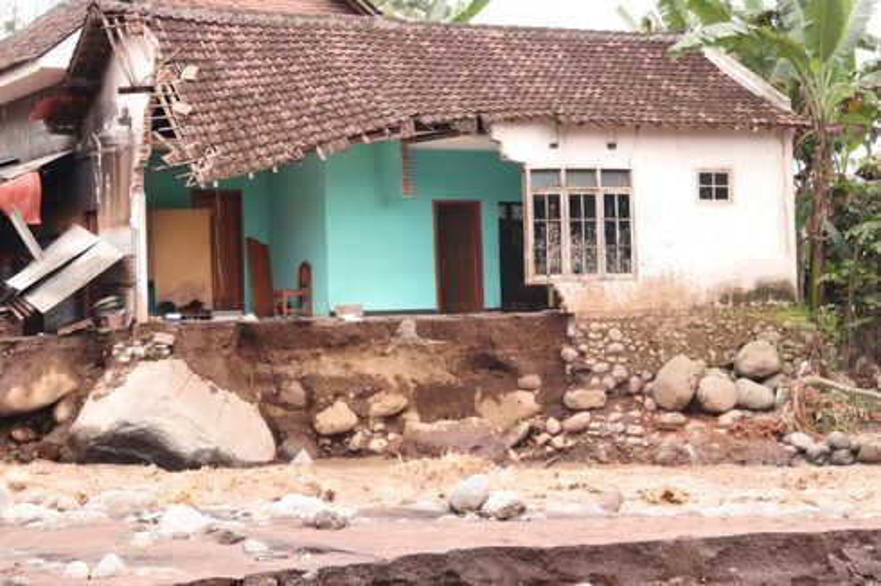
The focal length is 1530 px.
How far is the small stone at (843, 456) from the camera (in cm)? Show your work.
Endpoints: (828, 458), (854, 456)
Physical size ≈ 35.0 cm
Size in the image = √((854 - 828)² + (458 - 456)²) = 26 px
Distance from the camera = focal length · physical size / size in the image = 1530 · 35.0 / 26 = 2059.6 cm
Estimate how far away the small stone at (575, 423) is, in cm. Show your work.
Endpoints: (562, 429), (591, 415)
Physical size ≈ 43.4 cm
Size in the image = √((591 - 562)² + (429 - 415)²) = 32 px
Distance from the camera = focal length · physical size / size in the image = 1530 · 43.4 / 32 = 2075.1 cm
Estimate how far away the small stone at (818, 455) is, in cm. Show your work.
Endpoints: (805, 452), (831, 452)
Physical size ≈ 34.1 cm
Size in the image = 831 - 805 = 26 px
Distance from the camera = focal length · physical size / size in the image = 1530 · 34.1 / 26 = 2006.7 cm
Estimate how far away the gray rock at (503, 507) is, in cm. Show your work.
Endpoints: (480, 508), (526, 508)
Physical size ≈ 39.4 cm
Size in the image = 526 - 480 = 46 px
Distance from the camera = focal length · physical size / size in the image = 1530 · 39.4 / 46 = 1310.5 cm
